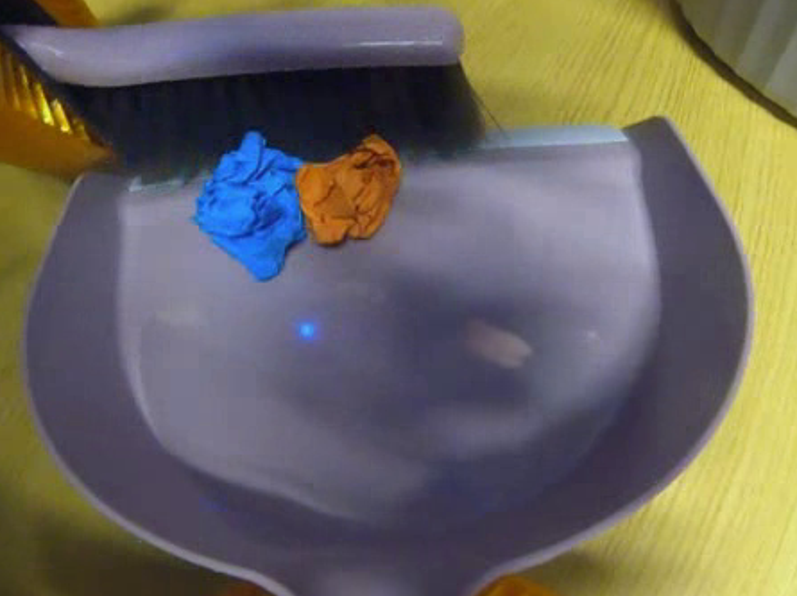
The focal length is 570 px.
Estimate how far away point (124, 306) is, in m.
0.17
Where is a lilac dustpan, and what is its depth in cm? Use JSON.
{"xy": [389, 369], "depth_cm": 15.6}
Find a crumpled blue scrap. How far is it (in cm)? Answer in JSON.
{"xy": [249, 203], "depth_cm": 16.5}
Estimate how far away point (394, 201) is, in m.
0.17
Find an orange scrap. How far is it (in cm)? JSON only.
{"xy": [350, 187], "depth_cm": 16.7}
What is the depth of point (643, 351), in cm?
14.6
